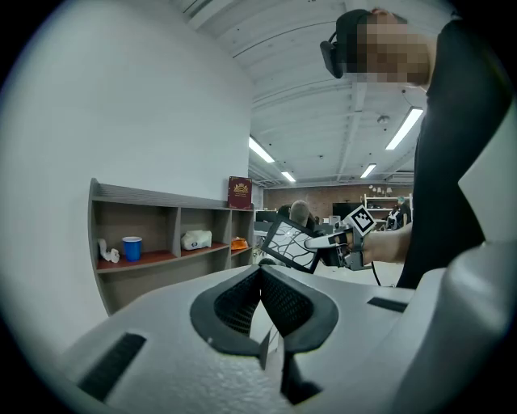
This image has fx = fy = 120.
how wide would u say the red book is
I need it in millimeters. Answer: 163 mm
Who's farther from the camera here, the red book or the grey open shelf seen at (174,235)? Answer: The red book
